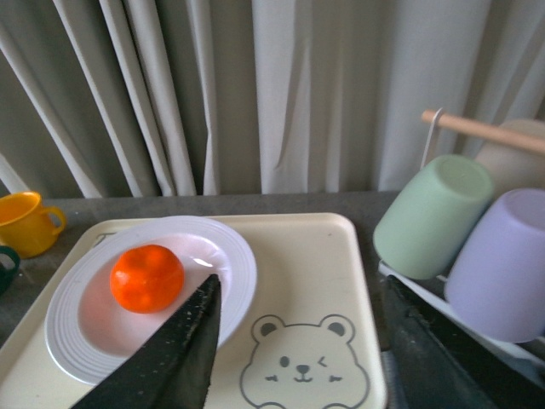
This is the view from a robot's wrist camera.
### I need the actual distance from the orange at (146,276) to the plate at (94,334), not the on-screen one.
7.8 centimeters

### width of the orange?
7.4 centimeters

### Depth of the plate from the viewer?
33.6 centimeters

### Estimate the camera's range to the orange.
34.0 centimeters

